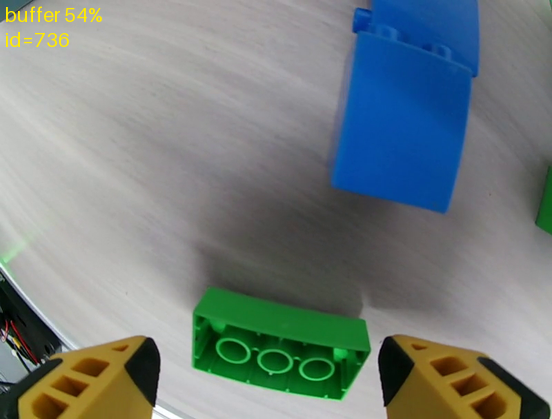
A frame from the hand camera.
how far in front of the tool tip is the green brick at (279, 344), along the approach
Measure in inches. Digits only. 0.2
